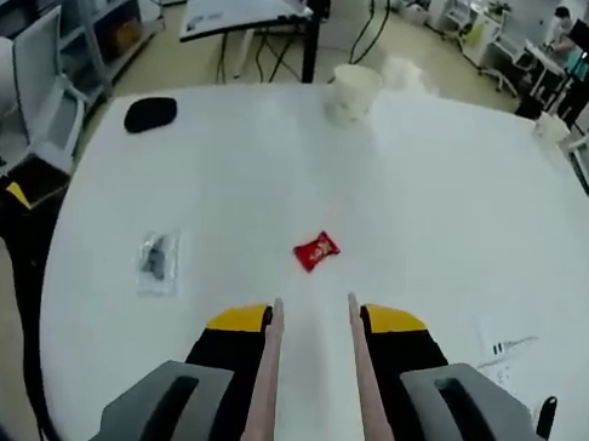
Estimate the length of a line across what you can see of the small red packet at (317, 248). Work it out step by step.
Real size ≈ 4.0 cm
Edges: (300, 261), (331, 240)
Size in the image = √((331 - 300)² + (261 - 240)²) = 37 px
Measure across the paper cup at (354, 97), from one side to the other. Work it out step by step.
Real size ≈ 6.9 cm
Edges: (328, 88), (372, 103)
Size in the image = √((372 - 328)² + (103 - 88)²) = 46 px
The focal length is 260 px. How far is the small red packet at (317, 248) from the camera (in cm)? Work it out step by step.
Depth = focal length × real size / size in the image = 260 × 4.0 / 37 = 28.1 cm
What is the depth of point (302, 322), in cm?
22.8
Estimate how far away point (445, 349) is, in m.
0.22
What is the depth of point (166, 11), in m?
2.84
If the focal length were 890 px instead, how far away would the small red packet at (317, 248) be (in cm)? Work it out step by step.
Depth = focal length × real size / size in the image = 890 × 4.0 / 37 = 96.2 cm
